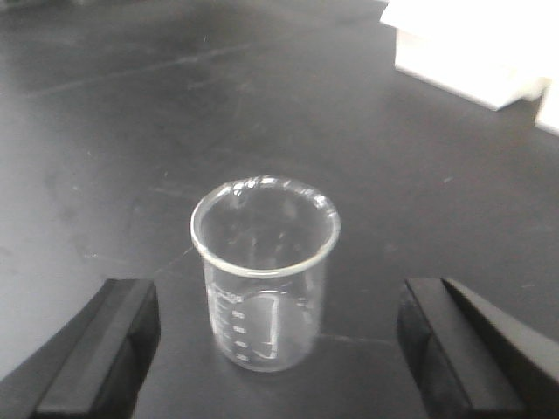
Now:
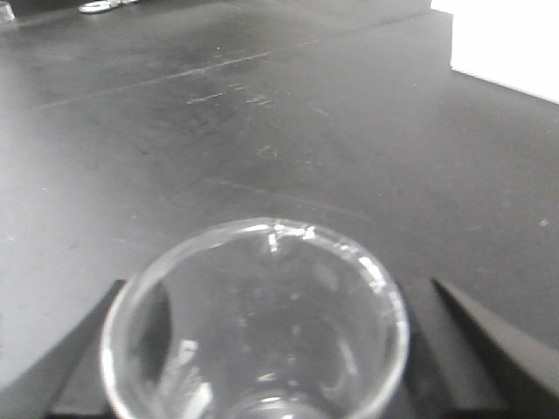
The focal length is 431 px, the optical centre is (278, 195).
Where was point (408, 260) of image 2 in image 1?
[358, 202]
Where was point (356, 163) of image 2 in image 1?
[324, 139]
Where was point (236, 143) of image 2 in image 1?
[232, 122]
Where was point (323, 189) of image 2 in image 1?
[301, 157]
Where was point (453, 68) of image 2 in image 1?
[396, 68]
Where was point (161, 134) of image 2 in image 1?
[171, 113]
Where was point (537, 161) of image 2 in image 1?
[448, 139]
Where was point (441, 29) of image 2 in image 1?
[389, 34]
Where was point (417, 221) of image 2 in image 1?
[365, 178]
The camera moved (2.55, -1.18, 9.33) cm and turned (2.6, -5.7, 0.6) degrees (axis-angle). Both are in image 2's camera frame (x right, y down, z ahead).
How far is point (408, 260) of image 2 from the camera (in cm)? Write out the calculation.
Match in image 1: (358, 202)
Lens distortion: small
Corrected for the turn = (358, 202) rotated by (-2.6, 5.7, -0.6) degrees = (404, 221)
Disparity in y = 221 - 260 = -39 px
Pixels from centre = 221 - 195 = 26 px
Depth = (focal length * move down - pixels from centre * move ahead) / disparity = (431 * (-1.18) - 26 * 9.33) / (-39) = (-508.58 - 242.58) / (-39) = -751.16 / (-39) = 19.3 cm
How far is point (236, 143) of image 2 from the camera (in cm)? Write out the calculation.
Match in image 1: (232, 122)
Lens distortion: small
Corrected for the turn = (232, 122) rotated by (-2.6, 5.7, -0.6) degrees = (275, 143)
Disparity in x = 275 - 236 = 39 px
Pixels from centre = 275 - 278 = -3 px
Depth = (focal length * move right - pixels from centre * move ahead) / disparity = (431 * 2.55 - (-3) * 9.33) / 39 = (1099.05 - (-27.99)) / 39 = 1127.04 / 39 = 28.9 cm
